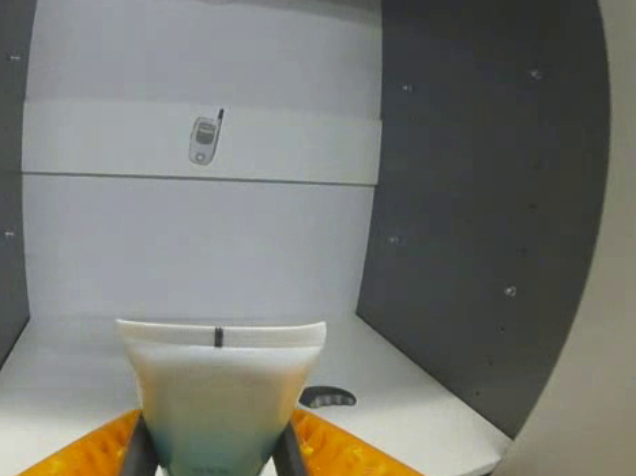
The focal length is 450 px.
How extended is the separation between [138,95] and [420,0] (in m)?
0.277

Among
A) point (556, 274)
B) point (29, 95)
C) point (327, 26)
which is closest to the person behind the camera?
point (556, 274)

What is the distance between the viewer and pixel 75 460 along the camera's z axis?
0.314 ft

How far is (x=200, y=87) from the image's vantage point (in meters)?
0.368

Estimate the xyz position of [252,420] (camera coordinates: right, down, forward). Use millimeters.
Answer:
(-15, 55, 107)

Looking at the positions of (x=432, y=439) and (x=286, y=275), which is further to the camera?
(x=286, y=275)

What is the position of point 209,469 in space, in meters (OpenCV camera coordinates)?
(-0.028, 0.080, 0.114)

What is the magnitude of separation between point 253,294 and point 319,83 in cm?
24.5

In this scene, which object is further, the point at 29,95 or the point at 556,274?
the point at 29,95

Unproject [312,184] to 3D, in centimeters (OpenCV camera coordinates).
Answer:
(-0.4, -5.9, 42.7)

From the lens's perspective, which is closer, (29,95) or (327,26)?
(29,95)

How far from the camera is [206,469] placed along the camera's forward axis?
11.4cm

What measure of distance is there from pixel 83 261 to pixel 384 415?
0.297 metres

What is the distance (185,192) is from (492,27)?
301 mm

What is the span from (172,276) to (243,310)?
0.083 m

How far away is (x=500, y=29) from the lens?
0.870ft

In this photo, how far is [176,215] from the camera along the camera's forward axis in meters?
0.386

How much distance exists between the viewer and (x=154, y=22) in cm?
33.9

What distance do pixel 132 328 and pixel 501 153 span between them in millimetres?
273

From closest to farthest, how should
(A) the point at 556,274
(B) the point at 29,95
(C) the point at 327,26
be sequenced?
(A) the point at 556,274 < (B) the point at 29,95 < (C) the point at 327,26

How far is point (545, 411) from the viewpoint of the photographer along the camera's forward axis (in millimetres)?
230

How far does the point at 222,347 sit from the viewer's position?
94mm

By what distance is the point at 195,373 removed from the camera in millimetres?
95
